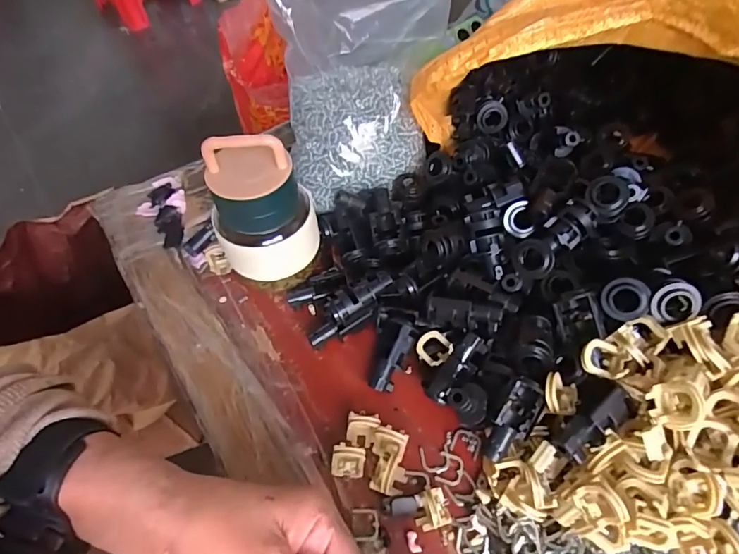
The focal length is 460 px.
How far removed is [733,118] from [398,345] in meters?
0.419

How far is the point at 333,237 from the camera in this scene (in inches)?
15.45

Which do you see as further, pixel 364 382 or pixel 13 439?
pixel 364 382

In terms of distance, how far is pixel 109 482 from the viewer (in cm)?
22.5

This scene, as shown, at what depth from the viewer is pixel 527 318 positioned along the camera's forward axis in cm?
31.0

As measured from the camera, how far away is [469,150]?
1.198ft

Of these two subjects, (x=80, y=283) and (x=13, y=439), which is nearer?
(x=13, y=439)

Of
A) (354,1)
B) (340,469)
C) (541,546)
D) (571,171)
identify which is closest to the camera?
(541,546)

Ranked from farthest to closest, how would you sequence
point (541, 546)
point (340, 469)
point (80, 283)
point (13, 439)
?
1. point (80, 283)
2. point (340, 469)
3. point (541, 546)
4. point (13, 439)

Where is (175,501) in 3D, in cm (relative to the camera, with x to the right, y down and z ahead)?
(-9.2, 10.6, 21.5)

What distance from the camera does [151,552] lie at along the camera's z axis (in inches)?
8.68

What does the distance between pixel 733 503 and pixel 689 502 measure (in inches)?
0.92

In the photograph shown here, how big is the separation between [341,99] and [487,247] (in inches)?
6.54

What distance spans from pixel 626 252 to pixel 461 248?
0.113m

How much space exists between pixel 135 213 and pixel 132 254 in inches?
1.91

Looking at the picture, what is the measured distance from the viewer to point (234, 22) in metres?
0.790

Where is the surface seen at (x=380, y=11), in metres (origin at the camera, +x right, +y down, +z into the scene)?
(0.009, -0.230, 0.394)

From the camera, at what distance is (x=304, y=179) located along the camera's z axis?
0.389 metres

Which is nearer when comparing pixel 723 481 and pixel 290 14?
pixel 723 481

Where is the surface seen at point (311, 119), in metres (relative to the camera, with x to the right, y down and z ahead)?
(-0.048, -0.129, 0.373)

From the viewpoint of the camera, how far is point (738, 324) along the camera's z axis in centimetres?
26.2

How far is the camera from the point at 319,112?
1.210 feet

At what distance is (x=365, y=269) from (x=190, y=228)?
0.543ft
